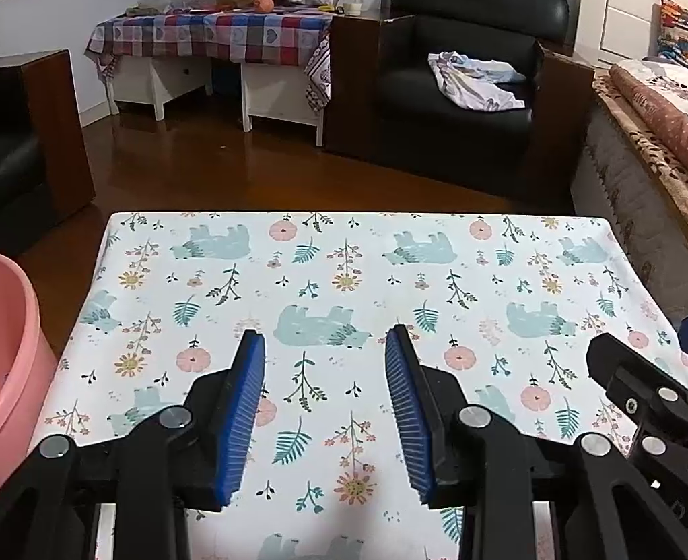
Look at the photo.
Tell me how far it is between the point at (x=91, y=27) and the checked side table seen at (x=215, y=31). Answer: 0.81 meters
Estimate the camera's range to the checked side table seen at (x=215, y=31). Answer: 1.41 meters
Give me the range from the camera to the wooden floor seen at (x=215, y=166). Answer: 1.49 meters
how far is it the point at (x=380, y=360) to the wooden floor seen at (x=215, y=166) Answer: 1.41 meters
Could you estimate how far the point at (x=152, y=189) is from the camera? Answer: 1.34 meters
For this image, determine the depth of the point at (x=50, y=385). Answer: 0.22 meters
